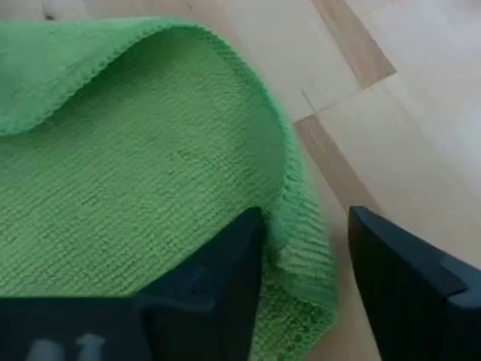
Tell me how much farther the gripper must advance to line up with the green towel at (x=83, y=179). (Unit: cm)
The axial distance from the jaws to the green towel at (x=83, y=179) is 0.9 cm.
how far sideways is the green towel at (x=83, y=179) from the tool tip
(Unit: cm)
For the fingers to line up with the green towel at (x=83, y=179), the hand should shift 6.8 cm to the left.
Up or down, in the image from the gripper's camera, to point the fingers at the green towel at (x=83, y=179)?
In the wrist camera frame, the gripper points at the green towel at (x=83, y=179) by going up.
